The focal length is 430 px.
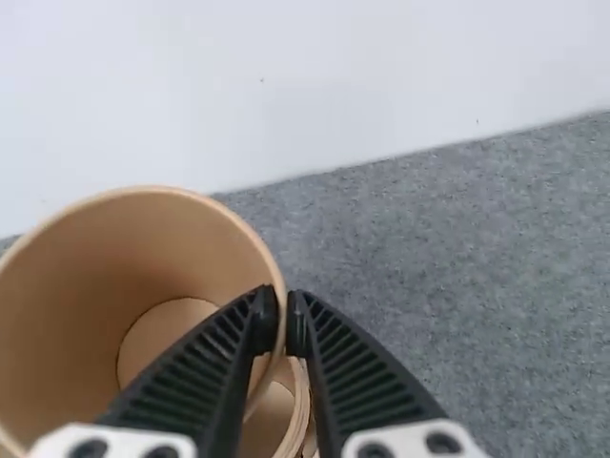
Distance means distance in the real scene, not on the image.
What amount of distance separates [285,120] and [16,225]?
11.60 inches

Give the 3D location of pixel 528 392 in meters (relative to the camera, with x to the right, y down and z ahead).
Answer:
(0.171, 0.130, 0.345)

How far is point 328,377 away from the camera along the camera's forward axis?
0.308ft

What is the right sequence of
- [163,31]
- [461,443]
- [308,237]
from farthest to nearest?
[308,237], [163,31], [461,443]

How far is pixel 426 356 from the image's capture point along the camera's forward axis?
0.366m

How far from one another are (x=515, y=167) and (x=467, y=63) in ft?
0.461

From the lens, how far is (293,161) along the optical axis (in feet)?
1.503

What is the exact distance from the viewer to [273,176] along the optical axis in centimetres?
46.8

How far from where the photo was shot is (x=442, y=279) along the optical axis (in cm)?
40.8

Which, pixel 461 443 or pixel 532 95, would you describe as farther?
pixel 532 95

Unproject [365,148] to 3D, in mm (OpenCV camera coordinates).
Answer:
(55, -88, 466)

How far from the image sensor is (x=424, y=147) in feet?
1.590

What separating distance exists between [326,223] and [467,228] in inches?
5.71

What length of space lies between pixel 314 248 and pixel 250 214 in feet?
0.280

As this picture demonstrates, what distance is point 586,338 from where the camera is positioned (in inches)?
14.49

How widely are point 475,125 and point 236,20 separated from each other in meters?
0.279

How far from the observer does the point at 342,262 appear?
0.426m

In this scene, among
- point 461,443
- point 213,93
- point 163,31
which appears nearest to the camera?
point 461,443

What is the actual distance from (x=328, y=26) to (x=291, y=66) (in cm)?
4.5

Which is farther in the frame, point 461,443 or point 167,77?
point 167,77

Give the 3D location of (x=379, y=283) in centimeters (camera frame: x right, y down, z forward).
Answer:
(6.2, 5.2, 40.9)

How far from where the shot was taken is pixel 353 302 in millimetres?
399

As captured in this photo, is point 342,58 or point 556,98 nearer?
point 342,58
